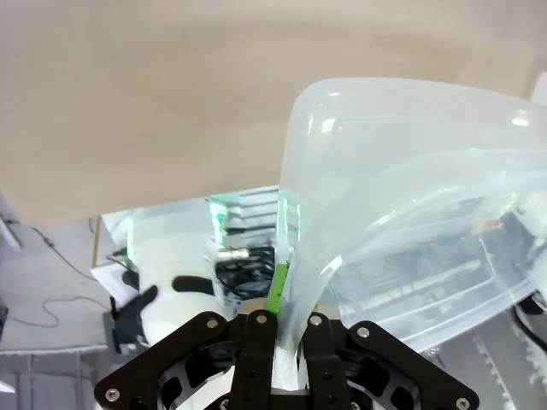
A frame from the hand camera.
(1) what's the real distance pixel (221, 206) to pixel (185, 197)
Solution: Around 0.203 m, point to point.
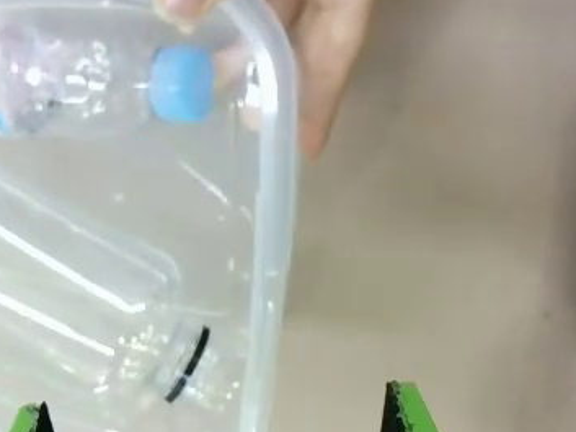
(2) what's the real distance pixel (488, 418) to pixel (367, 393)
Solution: Around 0.091 m, point to point.
